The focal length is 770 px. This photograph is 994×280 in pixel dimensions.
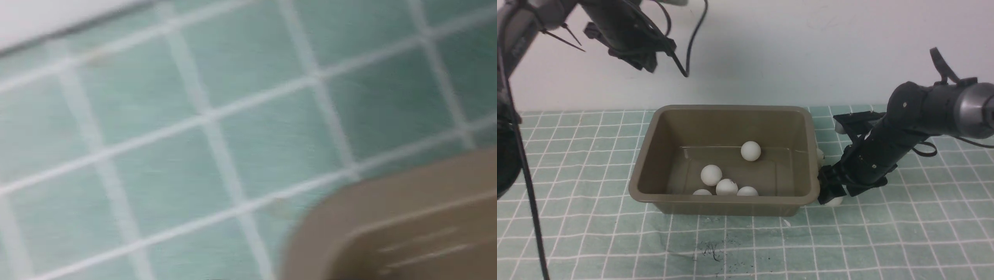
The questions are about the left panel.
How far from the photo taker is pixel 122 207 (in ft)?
1.05

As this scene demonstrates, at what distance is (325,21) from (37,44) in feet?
0.39

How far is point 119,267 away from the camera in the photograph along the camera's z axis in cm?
31.8

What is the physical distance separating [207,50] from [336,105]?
2.29 inches

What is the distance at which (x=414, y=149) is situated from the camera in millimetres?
310

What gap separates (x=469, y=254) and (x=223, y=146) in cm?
10.8

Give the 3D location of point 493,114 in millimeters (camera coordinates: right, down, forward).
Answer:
(99, -10, 308)

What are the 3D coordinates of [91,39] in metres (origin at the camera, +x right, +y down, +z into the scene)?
(-0.066, -0.042, 0.323)

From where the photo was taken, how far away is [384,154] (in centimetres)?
31.1

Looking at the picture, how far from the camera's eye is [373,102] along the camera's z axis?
31.3 centimetres

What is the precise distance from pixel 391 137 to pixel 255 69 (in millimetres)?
63

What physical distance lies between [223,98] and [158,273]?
0.08 metres

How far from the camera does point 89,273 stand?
31.9 centimetres

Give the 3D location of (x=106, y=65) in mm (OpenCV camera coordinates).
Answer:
(-59, -31, 323)

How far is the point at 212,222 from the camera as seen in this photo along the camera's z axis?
0.32 m

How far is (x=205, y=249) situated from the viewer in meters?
0.32

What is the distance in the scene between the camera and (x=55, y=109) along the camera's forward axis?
324mm

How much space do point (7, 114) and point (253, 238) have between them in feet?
0.38
